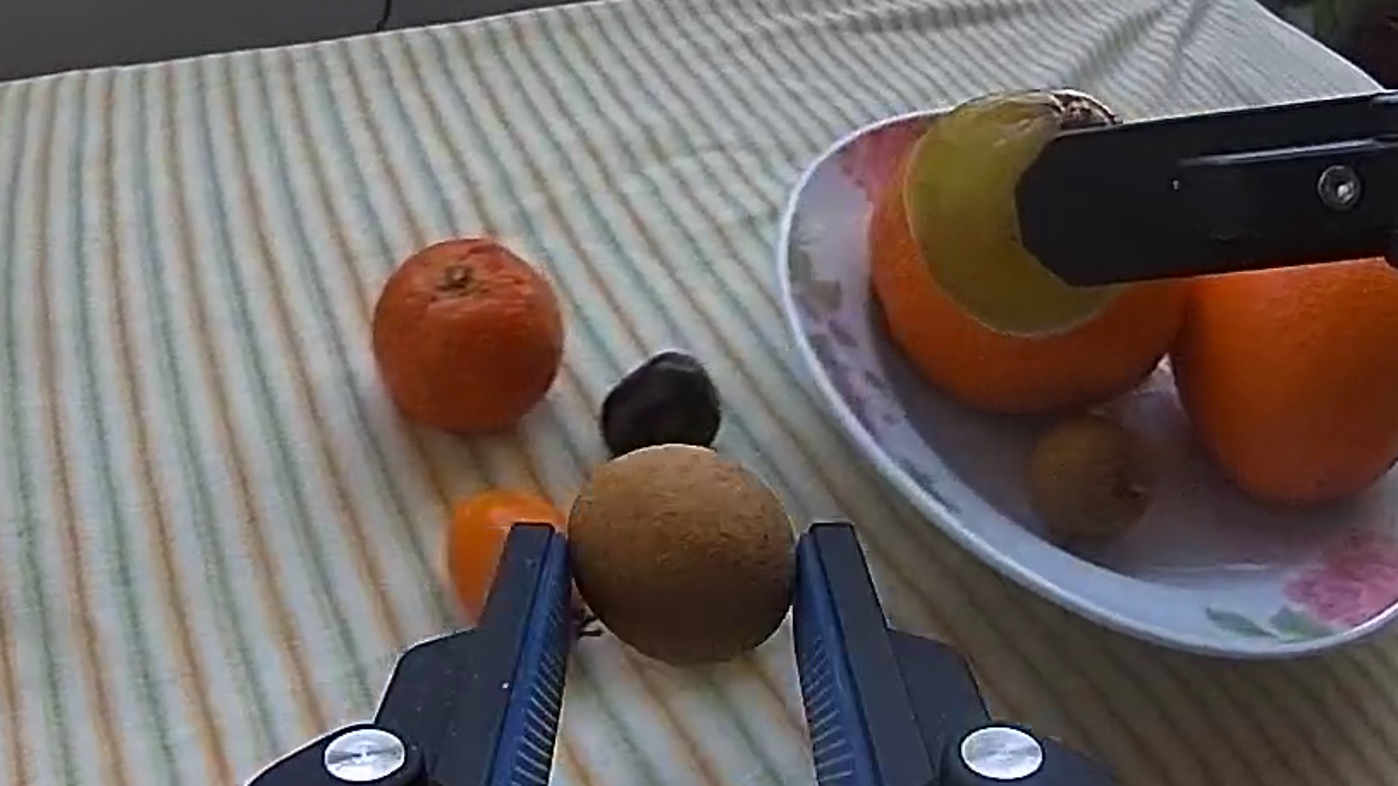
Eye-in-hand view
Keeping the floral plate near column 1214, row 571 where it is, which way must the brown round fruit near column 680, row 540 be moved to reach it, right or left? right
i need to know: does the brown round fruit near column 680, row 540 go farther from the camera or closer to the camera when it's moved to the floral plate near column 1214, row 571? farther
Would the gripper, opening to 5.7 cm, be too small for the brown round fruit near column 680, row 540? No
